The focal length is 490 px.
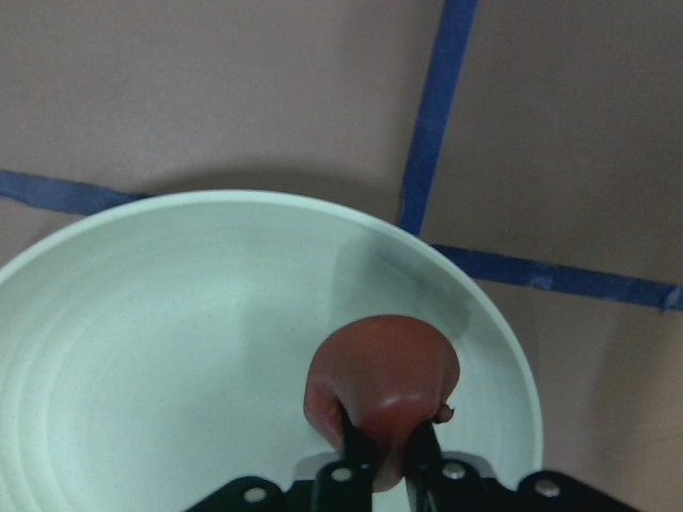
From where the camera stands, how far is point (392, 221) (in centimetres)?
16.6

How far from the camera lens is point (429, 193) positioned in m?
0.164

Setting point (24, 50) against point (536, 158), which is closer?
point (24, 50)

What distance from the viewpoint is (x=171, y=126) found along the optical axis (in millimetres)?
150

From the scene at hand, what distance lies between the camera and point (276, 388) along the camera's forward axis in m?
0.177

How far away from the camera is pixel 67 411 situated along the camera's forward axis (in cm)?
17.2

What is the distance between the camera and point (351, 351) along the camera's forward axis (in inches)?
5.78

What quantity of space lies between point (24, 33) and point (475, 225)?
0.484 feet

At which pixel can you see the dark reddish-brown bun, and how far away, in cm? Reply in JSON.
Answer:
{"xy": [384, 368], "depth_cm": 13.8}

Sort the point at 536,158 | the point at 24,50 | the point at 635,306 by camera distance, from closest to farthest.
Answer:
1. the point at 24,50
2. the point at 536,158
3. the point at 635,306

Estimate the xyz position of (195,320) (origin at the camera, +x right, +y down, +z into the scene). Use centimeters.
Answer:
(-5.0, 2.1, 16.6)

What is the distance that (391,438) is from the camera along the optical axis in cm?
13.3

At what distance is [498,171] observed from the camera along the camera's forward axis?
0.538 feet

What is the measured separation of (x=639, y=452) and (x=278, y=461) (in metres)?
0.150

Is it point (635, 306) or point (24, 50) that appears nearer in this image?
point (24, 50)

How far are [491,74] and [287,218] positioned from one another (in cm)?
7.8

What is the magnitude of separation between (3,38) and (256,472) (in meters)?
0.163

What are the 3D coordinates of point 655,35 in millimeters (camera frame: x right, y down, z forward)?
(98, -70, 155)
